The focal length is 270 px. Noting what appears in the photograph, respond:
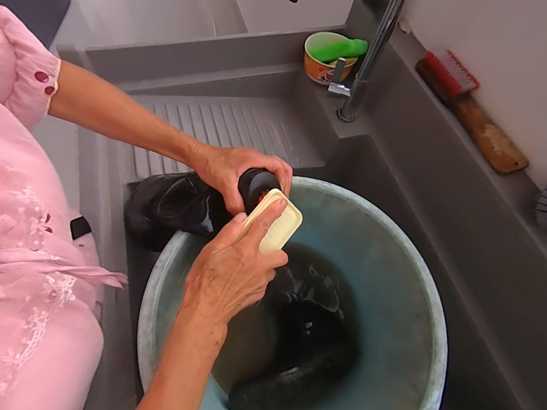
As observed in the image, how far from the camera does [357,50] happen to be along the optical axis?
522 mm

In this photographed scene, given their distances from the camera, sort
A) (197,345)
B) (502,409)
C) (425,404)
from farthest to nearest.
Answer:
(502,409) > (425,404) > (197,345)

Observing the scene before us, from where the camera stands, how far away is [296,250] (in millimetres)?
534

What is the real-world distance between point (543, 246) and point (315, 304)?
0.315 meters

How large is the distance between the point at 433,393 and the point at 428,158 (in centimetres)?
31.9

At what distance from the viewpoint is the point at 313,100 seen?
59.8cm

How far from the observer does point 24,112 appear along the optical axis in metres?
0.264

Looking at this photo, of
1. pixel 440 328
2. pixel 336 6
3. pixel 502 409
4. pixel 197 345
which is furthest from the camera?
pixel 336 6

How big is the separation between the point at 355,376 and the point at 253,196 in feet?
1.000

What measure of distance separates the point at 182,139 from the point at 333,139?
373 mm

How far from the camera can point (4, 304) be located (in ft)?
0.610

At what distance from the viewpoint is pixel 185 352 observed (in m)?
0.228

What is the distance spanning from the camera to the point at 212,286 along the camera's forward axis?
0.860 feet

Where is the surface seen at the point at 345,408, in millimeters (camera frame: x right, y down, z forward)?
(97, 272, 363)

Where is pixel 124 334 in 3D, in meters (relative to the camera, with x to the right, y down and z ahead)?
(-0.199, 0.174, 0.364)

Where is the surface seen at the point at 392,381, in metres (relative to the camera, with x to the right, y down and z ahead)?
(0.146, 0.217, 0.334)

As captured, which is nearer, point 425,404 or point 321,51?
point 425,404

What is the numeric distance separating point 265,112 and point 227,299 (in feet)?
1.567

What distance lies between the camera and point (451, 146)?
0.396 meters

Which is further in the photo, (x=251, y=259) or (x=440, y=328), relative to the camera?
(x=440, y=328)

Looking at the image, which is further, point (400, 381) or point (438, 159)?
point (438, 159)

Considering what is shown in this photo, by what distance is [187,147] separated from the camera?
326 millimetres

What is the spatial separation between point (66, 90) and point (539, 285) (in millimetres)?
607
